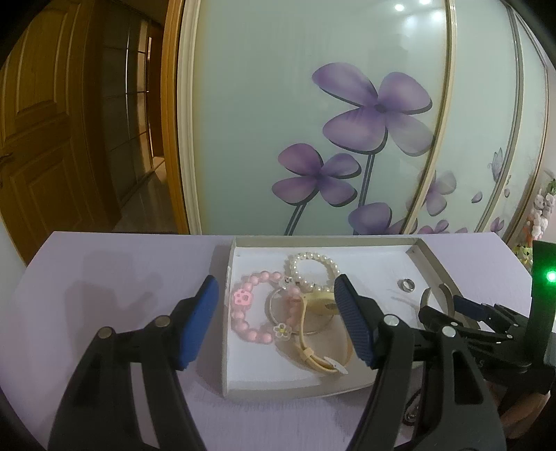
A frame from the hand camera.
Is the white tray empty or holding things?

Holding things

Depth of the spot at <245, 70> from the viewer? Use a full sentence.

The estimated depth of the spot at <245, 70> from the camera is 0.424 metres.

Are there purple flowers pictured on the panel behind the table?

Yes, the panel shows large purple flowers.

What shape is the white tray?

Rectangular

